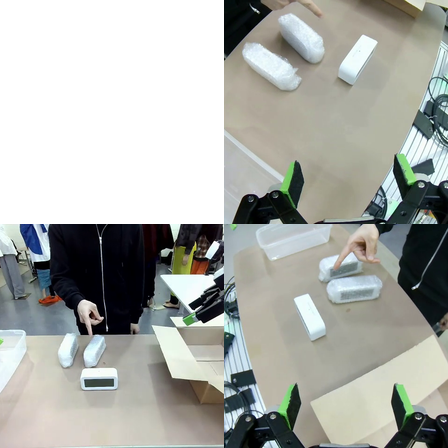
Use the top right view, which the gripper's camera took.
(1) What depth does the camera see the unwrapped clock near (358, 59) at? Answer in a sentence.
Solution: The unwrapped clock near (358, 59) sits 40.4 cm from the camera.
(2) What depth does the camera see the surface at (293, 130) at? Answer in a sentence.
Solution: The surface at (293, 130) sits 41.9 cm from the camera.
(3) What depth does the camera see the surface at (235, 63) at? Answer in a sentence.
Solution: The surface at (235, 63) sits 44.9 cm from the camera.
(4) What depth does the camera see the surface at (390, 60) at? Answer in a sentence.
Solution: The surface at (390, 60) sits 49.6 cm from the camera.
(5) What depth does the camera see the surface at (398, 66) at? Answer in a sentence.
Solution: The surface at (398, 66) sits 49.4 cm from the camera.
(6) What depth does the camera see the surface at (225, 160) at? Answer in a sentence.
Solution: The surface at (225, 160) sits 37.9 cm from the camera.
